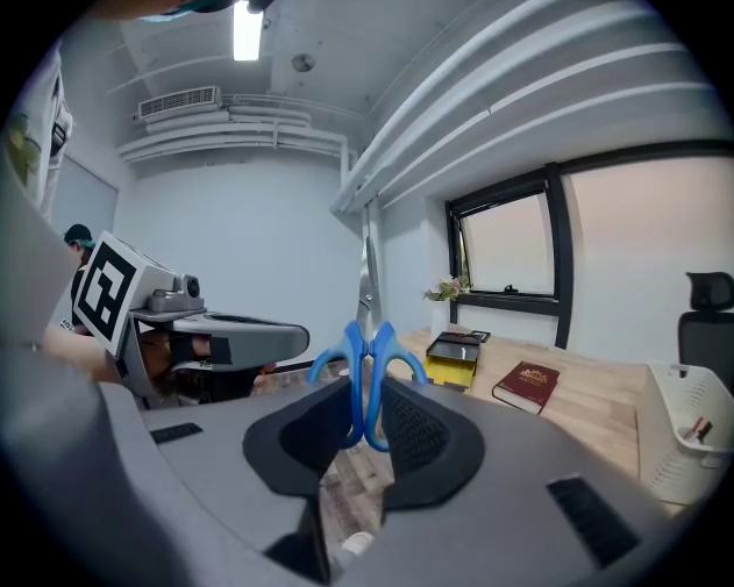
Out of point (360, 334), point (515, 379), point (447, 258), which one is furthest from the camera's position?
point (447, 258)

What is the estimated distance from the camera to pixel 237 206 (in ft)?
5.30

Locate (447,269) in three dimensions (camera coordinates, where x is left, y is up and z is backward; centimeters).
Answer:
(-72.6, 22.1, -149.8)

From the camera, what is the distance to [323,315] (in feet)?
6.83

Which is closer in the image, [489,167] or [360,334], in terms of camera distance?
[360,334]

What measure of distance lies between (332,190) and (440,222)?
1.49 m

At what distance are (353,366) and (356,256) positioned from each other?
2214mm

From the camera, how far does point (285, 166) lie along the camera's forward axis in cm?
181.0

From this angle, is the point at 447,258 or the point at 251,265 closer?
the point at 447,258

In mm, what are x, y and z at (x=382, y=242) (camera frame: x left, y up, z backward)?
(-181, 614, -2052)

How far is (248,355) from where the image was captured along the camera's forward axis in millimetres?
106

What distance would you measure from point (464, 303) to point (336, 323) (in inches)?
57.55

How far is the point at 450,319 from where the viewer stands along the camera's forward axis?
5.210 feet

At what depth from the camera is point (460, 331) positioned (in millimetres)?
1044

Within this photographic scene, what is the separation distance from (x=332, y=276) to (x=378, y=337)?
206.4 centimetres

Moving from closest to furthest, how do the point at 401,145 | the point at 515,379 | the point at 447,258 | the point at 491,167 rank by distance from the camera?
the point at 515,379 → the point at 491,167 → the point at 401,145 → the point at 447,258

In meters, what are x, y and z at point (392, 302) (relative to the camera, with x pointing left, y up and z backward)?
(-0.303, -0.111, -2.057)

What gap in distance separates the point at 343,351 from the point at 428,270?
4.660 feet

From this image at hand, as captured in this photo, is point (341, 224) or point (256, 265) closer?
point (256, 265)

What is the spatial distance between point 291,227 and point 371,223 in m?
0.94

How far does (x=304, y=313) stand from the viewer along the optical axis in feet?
6.50

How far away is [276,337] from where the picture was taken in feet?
0.40

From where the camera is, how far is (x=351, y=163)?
188.7cm
